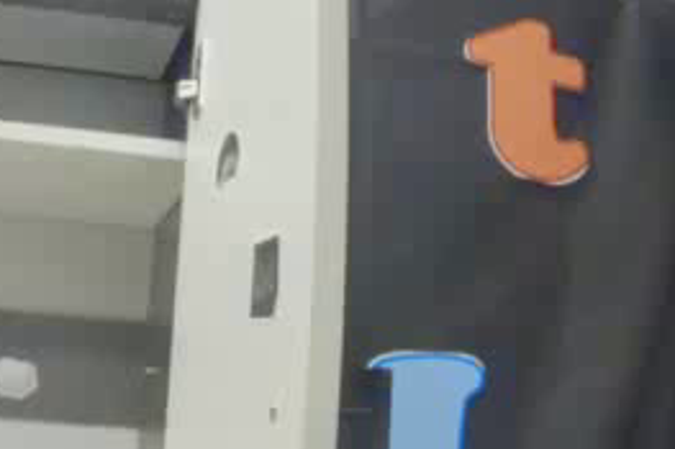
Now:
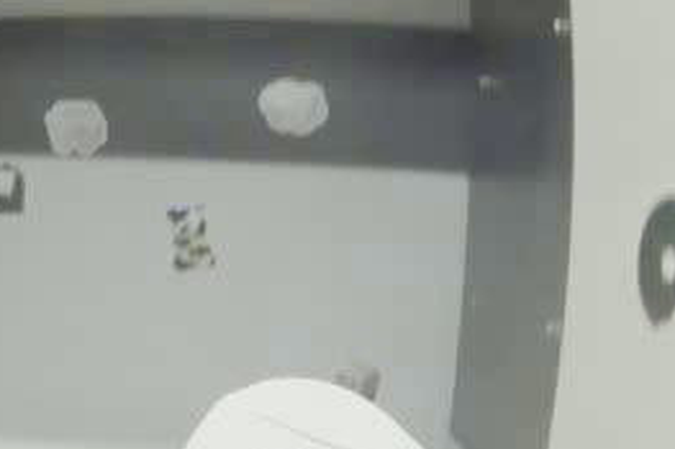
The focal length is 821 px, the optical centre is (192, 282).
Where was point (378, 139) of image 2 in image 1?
[74, 404]
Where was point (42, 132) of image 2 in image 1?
out of view
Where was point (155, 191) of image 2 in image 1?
out of view
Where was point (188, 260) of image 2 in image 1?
out of view
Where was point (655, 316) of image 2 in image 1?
out of view
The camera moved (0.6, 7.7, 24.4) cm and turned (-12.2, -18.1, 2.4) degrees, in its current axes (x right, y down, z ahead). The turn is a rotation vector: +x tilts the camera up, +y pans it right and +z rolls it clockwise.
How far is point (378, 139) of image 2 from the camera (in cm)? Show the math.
Same point in image 1: (74, 404)
Lens distortion: too large to triangulate
Depth by eye ≈ 59.7 cm
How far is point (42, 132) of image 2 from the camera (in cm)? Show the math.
Same point in image 1: out of view, so can't triangulate
Depth by eye ≈ 62.0 cm
